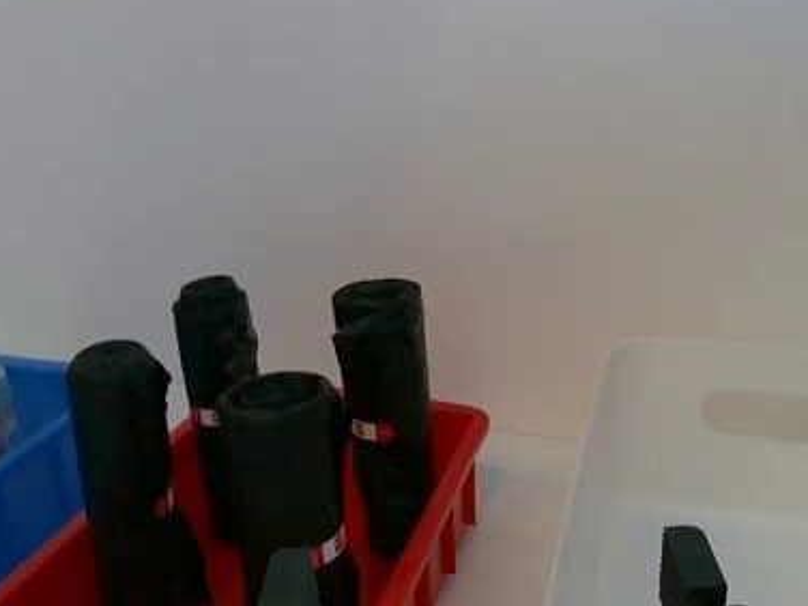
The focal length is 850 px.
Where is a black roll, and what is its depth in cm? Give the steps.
Position in the image: (151, 568)
Edge pixels: (86, 509), (170, 493)
Size in the image = sqrt((170 - 86)^2 + (509 - 493)^2) = 86 px
True size ≈ 3.6 cm
Distance = focal length * true size / size in the image = 850 * 3.6 / 86 = 35.6 cm
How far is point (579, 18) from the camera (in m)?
0.507
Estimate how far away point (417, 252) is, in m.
0.598
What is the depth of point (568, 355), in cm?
59.5
